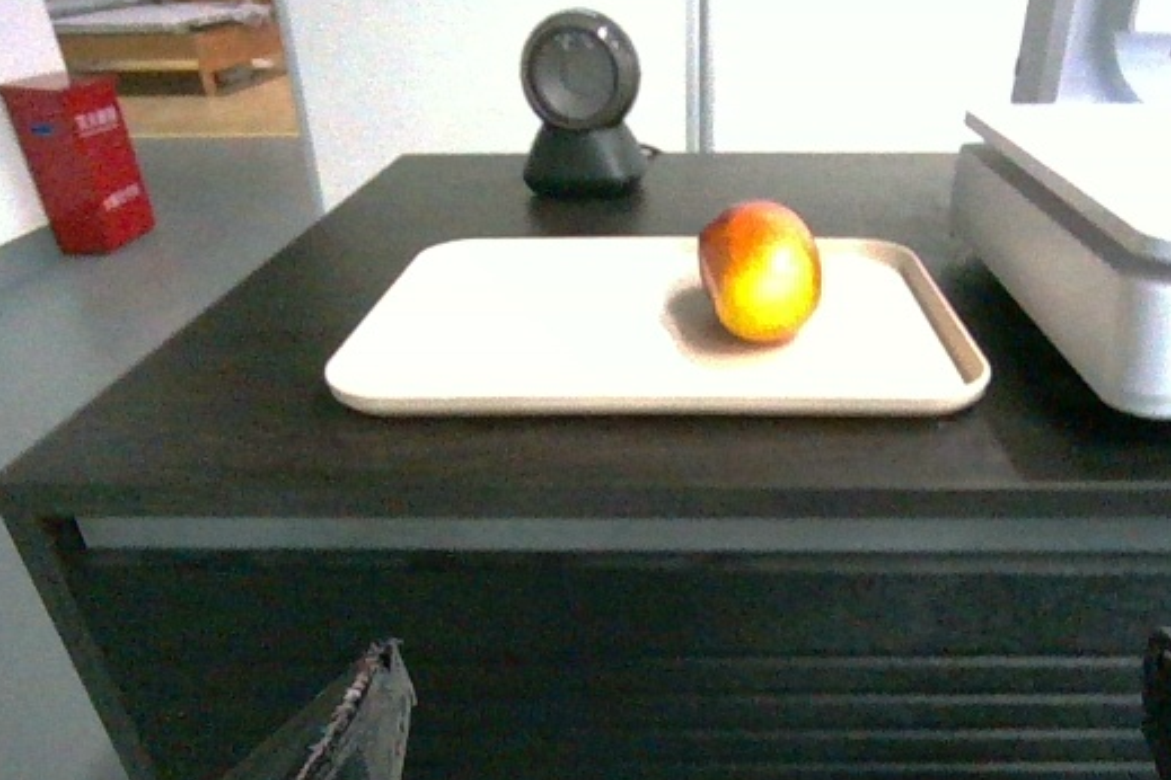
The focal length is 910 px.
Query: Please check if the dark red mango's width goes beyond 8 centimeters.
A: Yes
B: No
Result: B
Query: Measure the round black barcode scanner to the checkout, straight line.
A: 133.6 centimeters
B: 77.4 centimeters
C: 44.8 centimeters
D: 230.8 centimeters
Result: C
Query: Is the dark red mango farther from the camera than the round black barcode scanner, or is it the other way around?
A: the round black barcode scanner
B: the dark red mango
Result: A
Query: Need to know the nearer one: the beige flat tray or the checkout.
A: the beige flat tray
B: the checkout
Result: B
